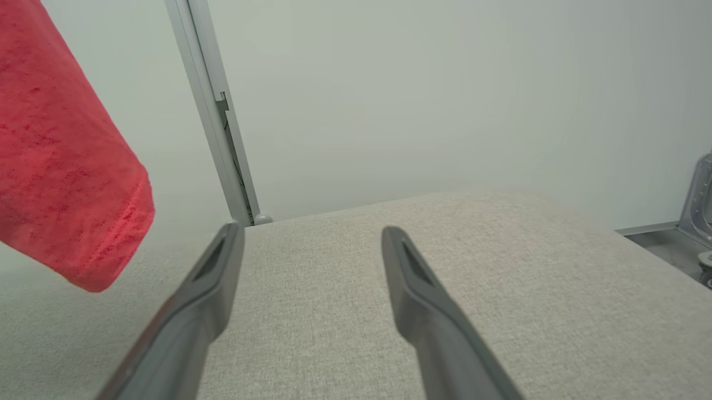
Guess how far the thin upright post at (212, 99) is from the lens. (Unit: inches) No need to be exact.
Answer: Around 25 in.
How much farther off is the spot at (682, 149) than the spot at (525, 280), in inches? No need to be exact.
Answer: Around 20 in.
What's nearer the camera in this picture, the spot at (226, 160) or the spot at (440, 200)?
Answer: The spot at (440, 200).
Relative to the spot at (329, 71), how far back does the spot at (480, 150) sit, in inches? No need to be exact.
Answer: Around 4 in.
How far from the thin upright post at (212, 99) is the spot at (480, 150), in inches? No need to be exact.
Answer: Around 21 in.
